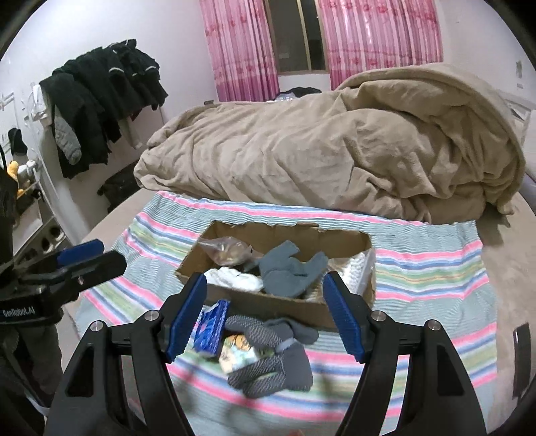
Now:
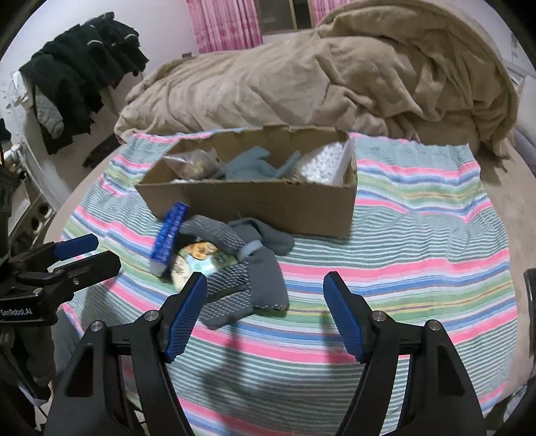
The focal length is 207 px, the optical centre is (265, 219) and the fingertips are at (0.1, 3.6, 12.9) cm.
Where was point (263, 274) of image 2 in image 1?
[295, 362]
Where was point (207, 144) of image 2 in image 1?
[240, 230]
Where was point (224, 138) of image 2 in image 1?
[257, 228]
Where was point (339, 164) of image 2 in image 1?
[362, 276]
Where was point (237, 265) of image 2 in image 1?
[275, 356]
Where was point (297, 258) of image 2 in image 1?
[320, 346]
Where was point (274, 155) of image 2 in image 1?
[303, 251]
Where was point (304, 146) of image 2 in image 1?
[330, 248]
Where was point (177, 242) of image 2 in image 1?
[223, 335]
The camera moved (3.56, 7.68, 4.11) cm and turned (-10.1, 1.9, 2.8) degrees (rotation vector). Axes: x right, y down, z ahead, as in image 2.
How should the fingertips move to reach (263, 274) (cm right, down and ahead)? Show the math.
Same point in image 1: (295, 362)
Lens distortion: too large to triangulate
Estimated depth ≈ 16.8 cm
Right of the camera = (x - centre x) · depth / focal length = (263 - 265) · 16.8 / 207 = -0.2 cm
Down from the camera = (y - centre y) · depth / focal length = (274 - 219) · 16.8 / 207 = 4.5 cm
From the fingertips = (right, down, depth) - fingertips = (-0.2, 4.5, 16.8) - (0.1, 3.6, 12.9) = (-0.3, 0.9, 3.9) cm
Between the fingers? no
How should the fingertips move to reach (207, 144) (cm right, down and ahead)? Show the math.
Same point in image 1: (240, 230)
Lens distortion: too large to triangulate
Estimated depth ≈ 29.6 cm
Right of the camera ≈ -8.9 cm
Down from the camera ≈ -11.7 cm
From the fingertips = (right, down, depth) - fingertips = (-8.9, -11.7, 29.6) - (0.1, 3.6, 12.9) = (-9.0, -15.3, 16.7) cm
Between the fingers? no
